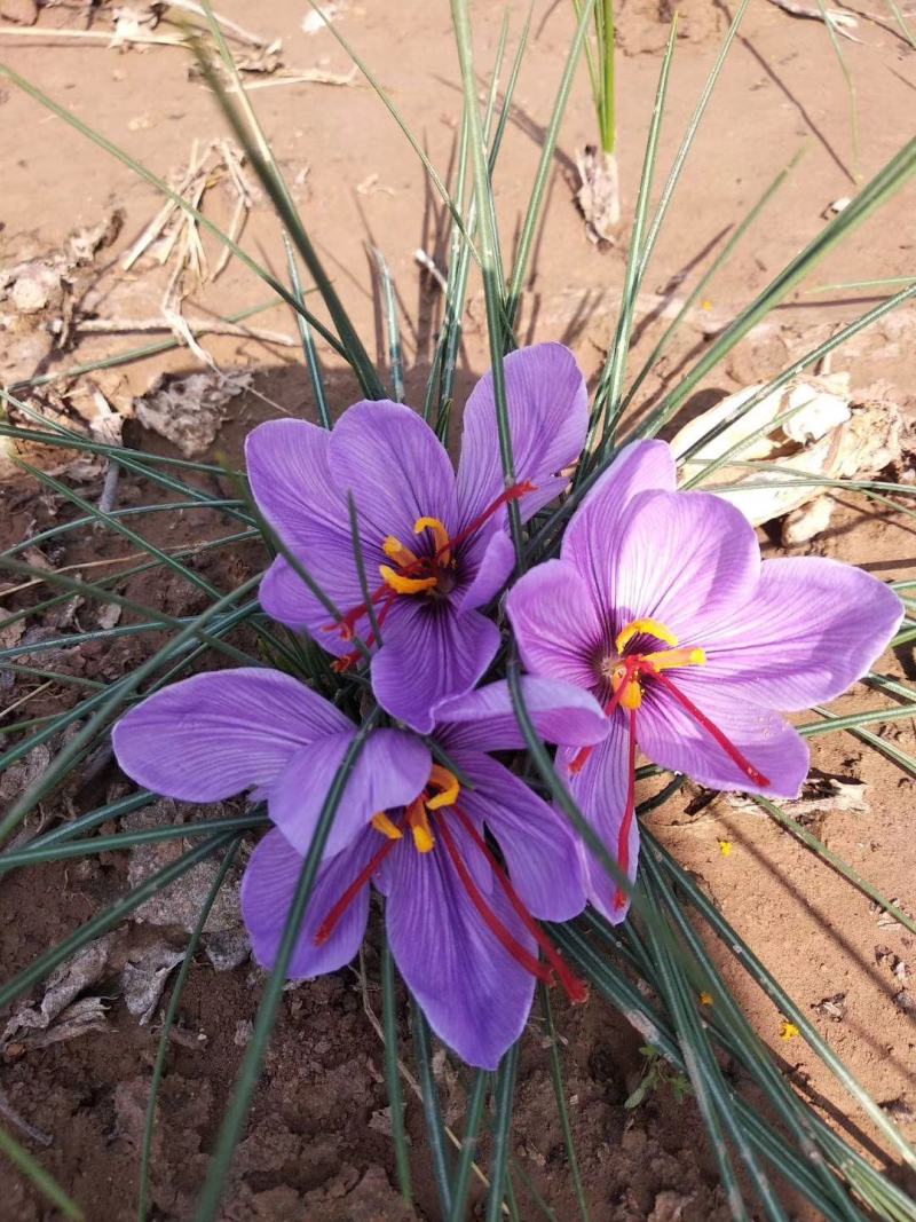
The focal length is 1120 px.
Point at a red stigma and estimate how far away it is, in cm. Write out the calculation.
Location: (528, 922)
Edge pixels: (455, 806), (579, 1004)
Apparent size = sqrt((579 - 455)^2 + (1004 - 806)^2) = 234 px
Real size: about 3.2 cm
Depth = focal length * real size / apparent size = 1120 * 3.2 / 234 = 15.3 cm
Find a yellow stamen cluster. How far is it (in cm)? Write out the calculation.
Location: (652, 659)
Edge pixels: (609, 679), (677, 640)
Apparent size = sqrt((677 - 609)^2 + (679 - 640)^2) = 78 px
Real size: about 1.2 cm
Depth = focal length * real size / apparent size = 1120 * 1.2 / 78 = 17.2 cm
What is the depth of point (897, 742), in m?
0.228
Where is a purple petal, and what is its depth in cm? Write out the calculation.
Location: (457, 952)
Edge pixels: (405, 842), (498, 1062)
Apparent size = sqrt((498 - 405)^2 + (1062 - 842)^2) = 239 px
Real size: about 3.5 cm
Depth = focal length * real size / apparent size = 1120 * 3.5 / 239 = 16.4 cm
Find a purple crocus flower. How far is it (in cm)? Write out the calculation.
Location: (388, 834)
Edge pixels: (150, 698), (583, 987)
Apparent size = sqrt((583 - 150)^2 + (987 - 698)^2) = 521 px
Real size: about 7.6 cm
Depth = focal length * real size / apparent size = 1120 * 7.6 / 521 = 16.3 cm
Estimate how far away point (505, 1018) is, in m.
0.160
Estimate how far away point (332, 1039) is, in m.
0.201
